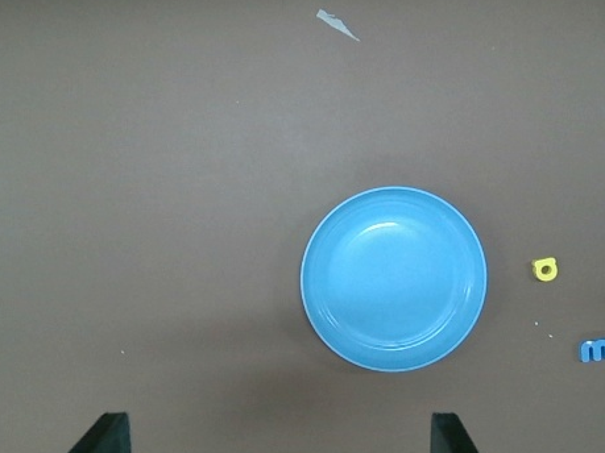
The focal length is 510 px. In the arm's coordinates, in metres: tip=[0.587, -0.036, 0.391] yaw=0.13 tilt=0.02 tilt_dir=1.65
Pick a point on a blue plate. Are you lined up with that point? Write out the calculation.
Blue plate: at (392, 279)
Spot straight below the gripper: (304, 266)
Gap right in the picture: about 0.094 m
Gap up in the picture: about -0.019 m
Picture right, in the arm's axes = (cos(yaw), sin(yaw)) = (cos(0.13), sin(0.13)) = (0.992, 0.130)
Picture up, in the arm's axes = (-sin(yaw), cos(yaw)) = (-0.130, 0.992)
Move = gap right * picture right + gap up * picture up = 0.094 * (0.992, 0.130) + (-0.019) * (-0.130, 0.992) = (0.096, -0.007) m
Goal = tip + move = (0.587, -0.036) + (0.096, -0.007) = (0.683, -0.043) m
Distance to move = sqrt(0.096^2 + (-0.007)^2) = 0.096 m
Lined up (within 0.02 m)? 0.096 >= 0.02, so no
